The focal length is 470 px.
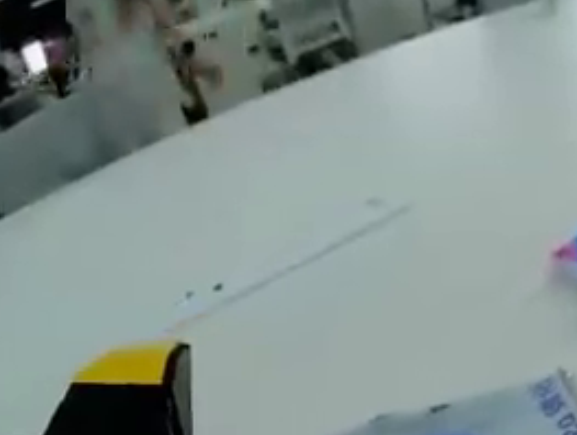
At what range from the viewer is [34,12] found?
8.825 ft

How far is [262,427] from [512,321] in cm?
20.3

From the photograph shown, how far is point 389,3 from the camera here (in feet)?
10.035

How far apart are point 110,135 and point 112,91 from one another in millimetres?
104

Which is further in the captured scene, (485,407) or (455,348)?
(455,348)

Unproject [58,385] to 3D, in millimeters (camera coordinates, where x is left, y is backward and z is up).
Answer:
(248, -425, -179)

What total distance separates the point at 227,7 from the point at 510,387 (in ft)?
11.809

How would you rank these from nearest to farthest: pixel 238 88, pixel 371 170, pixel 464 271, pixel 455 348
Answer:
pixel 455 348, pixel 464 271, pixel 371 170, pixel 238 88

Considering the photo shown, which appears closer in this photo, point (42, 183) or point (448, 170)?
point (448, 170)

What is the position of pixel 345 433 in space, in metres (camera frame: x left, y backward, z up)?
(-0.030, -0.283, -0.143)

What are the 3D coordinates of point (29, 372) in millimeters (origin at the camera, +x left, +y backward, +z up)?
(303, -454, -182)

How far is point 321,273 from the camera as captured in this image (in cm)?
45.0

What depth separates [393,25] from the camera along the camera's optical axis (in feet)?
10.282

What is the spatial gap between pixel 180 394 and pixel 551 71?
77.8cm

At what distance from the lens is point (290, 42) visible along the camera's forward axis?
9.688 feet

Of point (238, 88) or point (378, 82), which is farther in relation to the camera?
point (238, 88)

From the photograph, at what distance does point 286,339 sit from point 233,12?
3057 mm

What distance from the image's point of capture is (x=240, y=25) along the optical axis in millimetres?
2971

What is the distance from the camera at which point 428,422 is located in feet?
0.874

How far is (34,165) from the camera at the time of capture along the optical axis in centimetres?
97.4

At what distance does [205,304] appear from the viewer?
1.536ft

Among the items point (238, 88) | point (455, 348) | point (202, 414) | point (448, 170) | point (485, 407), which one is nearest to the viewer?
point (485, 407)

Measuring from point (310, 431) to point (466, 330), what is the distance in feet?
0.456
